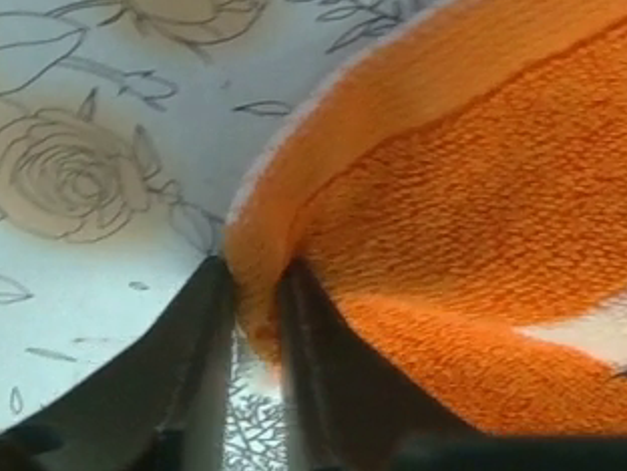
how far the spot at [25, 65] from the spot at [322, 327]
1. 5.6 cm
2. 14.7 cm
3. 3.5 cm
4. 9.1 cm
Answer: 1.
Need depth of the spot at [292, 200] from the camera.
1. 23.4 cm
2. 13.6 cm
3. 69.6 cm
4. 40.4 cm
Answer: 2.
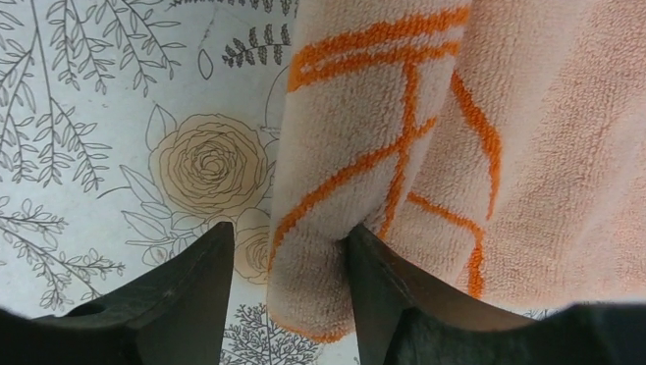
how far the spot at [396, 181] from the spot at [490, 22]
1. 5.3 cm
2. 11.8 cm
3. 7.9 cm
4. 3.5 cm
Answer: 1.
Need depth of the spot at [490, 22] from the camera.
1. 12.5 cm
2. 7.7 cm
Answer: 1.
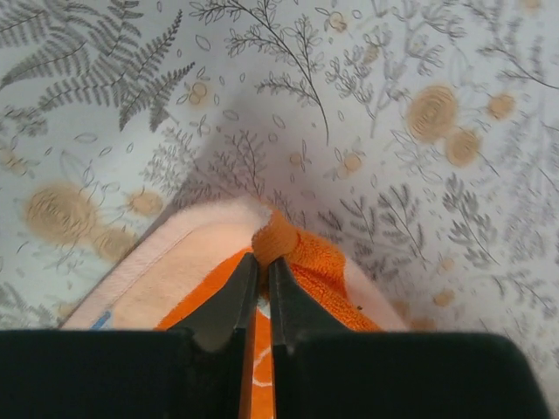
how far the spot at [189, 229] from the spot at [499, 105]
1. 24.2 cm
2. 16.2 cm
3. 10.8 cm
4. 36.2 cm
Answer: 1.
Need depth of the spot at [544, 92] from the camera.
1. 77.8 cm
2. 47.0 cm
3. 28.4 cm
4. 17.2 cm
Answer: 3.
